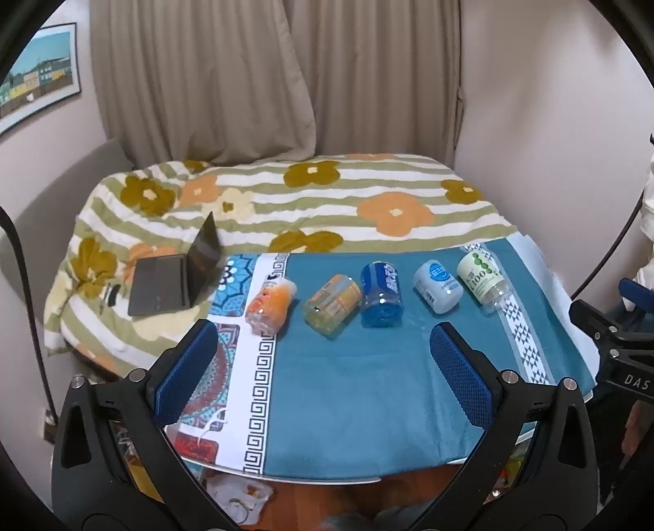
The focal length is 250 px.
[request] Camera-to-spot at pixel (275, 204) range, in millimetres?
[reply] From the lens, the spot at pixel (275, 204) is about 1012 millimeters away.
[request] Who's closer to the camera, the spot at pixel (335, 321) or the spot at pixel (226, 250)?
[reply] Between the spot at pixel (335, 321) and the spot at pixel (226, 250), the one closer to the camera is the spot at pixel (335, 321).
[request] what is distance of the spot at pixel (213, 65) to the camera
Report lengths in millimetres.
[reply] The distance between the lens and the spot at pixel (213, 65) is 1001 millimeters.
